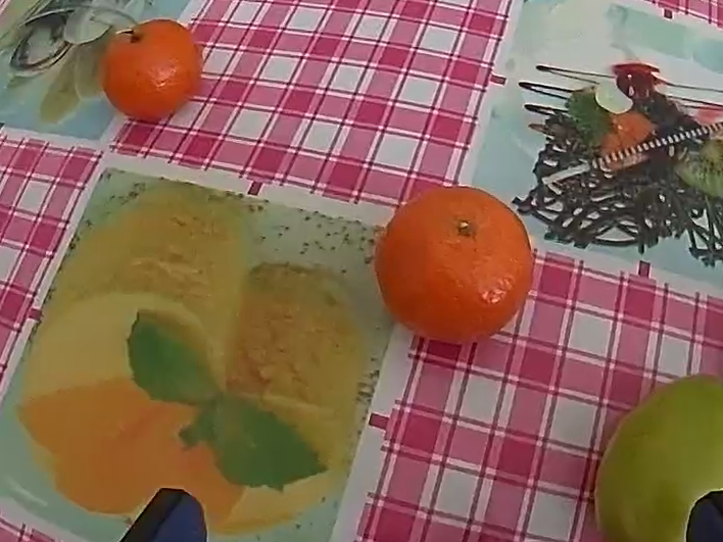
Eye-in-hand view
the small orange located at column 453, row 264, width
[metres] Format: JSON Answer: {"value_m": 0.039}
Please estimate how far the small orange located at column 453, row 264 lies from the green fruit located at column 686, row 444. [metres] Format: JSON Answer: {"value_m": 0.068}
